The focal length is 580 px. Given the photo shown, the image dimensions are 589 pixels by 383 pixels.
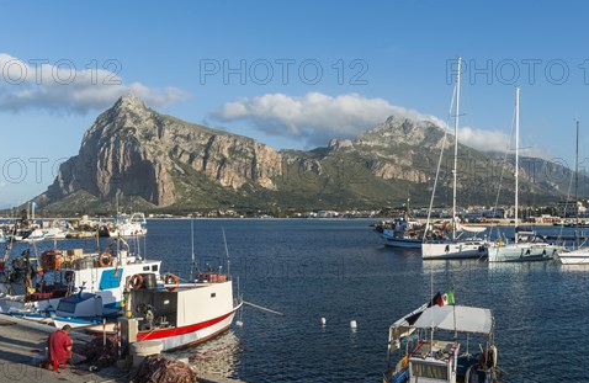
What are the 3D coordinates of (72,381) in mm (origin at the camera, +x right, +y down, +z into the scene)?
(-7536, 6454, 19954)

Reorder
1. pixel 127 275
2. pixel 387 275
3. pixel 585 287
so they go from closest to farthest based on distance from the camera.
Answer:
pixel 127 275, pixel 585 287, pixel 387 275

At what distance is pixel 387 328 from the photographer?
42.7 metres

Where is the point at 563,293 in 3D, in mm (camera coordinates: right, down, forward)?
(28783, 10960, 60606)

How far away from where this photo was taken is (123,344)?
22.6 m

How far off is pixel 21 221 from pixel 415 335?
4652cm

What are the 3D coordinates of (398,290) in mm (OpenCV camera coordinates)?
(11600, 11002, 63913)

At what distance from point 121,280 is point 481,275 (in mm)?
52719

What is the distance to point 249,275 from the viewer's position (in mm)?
77591

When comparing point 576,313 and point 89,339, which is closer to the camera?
point 89,339

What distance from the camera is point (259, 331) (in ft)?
138

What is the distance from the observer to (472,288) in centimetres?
6478

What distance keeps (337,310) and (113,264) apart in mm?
19400

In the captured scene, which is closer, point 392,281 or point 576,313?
point 576,313

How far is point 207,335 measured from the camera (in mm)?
37396

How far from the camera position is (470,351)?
112 ft

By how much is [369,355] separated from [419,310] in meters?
9.09

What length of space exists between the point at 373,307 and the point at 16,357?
3439cm

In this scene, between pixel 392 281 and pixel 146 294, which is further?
pixel 392 281

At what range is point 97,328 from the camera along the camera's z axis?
113ft

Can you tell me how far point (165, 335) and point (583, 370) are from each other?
937 inches

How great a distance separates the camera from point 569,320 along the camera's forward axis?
45.9m

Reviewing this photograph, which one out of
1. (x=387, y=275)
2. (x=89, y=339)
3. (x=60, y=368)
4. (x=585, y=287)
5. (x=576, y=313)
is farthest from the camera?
(x=387, y=275)
